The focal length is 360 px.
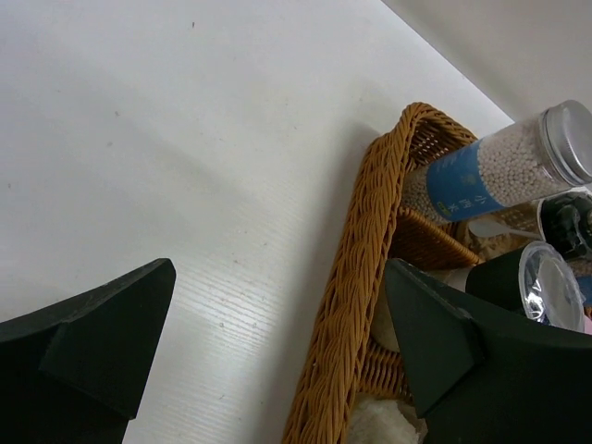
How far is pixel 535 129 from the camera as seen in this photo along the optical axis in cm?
23.9

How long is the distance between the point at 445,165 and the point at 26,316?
300 millimetres

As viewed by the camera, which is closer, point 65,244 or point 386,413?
point 65,244

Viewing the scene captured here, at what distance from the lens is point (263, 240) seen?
0.918ft

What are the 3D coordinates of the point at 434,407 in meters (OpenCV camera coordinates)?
(0.040, 0.050, 0.099)

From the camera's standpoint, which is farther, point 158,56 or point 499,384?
point 158,56

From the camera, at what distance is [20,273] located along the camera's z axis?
0.201m

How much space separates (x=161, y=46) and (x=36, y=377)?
278 millimetres

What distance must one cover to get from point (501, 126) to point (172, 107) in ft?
1.532

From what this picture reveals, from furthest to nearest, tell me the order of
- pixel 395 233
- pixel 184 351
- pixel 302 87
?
pixel 302 87 → pixel 395 233 → pixel 184 351

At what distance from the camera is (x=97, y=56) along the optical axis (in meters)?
0.256

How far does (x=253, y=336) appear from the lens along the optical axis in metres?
0.255

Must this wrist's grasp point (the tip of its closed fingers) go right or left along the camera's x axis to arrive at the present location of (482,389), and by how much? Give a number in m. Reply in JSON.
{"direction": "right", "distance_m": 0.045}

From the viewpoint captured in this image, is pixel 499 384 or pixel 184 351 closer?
pixel 499 384

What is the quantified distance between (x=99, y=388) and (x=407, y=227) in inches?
9.68

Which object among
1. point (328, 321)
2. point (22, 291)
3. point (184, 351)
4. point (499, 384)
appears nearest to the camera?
point (499, 384)

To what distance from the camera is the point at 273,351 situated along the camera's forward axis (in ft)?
0.849

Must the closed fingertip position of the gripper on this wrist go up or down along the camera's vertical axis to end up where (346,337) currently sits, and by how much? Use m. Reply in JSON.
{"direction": "down", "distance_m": 0.052}

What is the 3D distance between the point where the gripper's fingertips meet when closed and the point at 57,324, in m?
0.084

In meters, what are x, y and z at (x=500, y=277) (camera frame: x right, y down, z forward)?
(0.119, 0.028, 0.201)

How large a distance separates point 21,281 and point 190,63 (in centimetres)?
20.0

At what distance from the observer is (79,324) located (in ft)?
0.278

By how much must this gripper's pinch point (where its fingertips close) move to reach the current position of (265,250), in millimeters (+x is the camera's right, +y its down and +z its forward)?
(-13, 1, 129)

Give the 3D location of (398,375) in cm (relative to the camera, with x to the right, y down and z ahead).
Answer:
(9.0, 12.2, 29.6)

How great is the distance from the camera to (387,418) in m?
0.233

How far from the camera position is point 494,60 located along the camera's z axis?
50.7cm

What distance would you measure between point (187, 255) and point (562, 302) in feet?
0.750
